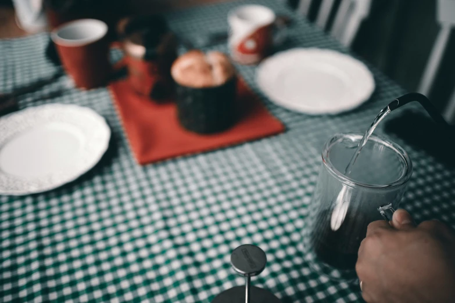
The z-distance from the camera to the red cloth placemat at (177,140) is 88.3 centimetres.
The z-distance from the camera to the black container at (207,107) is 85.1 centimetres.
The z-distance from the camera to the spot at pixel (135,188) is 81.3 centimetres.
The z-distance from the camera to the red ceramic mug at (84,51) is 93.0 centimetres.
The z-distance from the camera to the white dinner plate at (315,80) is 100.6 centimetres.
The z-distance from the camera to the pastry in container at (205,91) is 82.9 centimetres.
